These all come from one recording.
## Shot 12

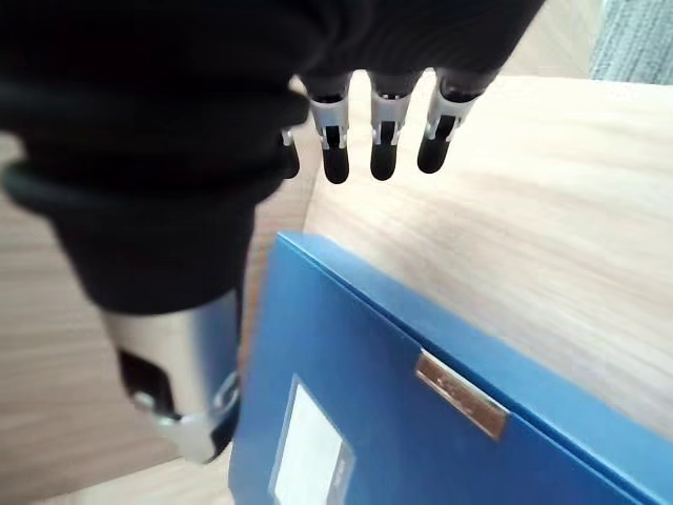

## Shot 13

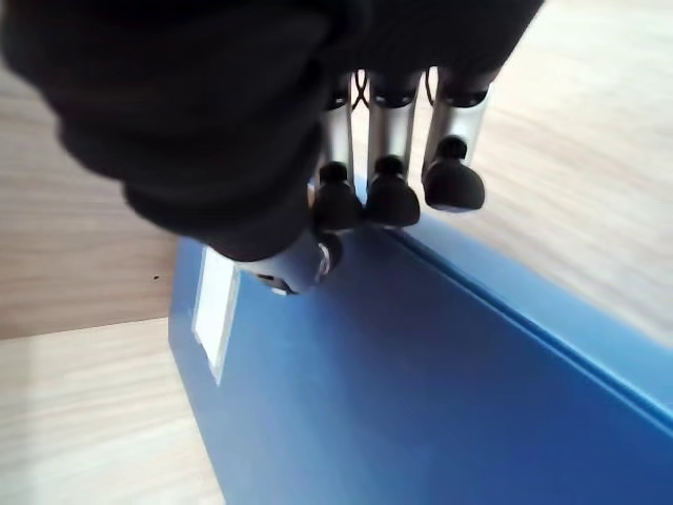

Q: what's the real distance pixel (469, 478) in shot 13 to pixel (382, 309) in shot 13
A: 2.3 inches
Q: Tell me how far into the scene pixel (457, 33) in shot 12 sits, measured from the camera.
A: 2.6 inches
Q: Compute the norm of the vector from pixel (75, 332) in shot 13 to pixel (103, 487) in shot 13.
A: 6.7 inches
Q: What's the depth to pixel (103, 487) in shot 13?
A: 9.6 inches
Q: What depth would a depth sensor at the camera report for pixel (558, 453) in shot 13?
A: 3.2 inches
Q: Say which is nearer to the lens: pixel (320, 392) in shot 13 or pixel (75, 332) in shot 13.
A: Pixel (320, 392) in shot 13
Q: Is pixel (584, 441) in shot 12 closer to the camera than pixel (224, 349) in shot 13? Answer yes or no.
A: Yes
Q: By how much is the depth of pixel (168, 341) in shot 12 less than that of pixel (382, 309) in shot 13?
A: 2.1 inches
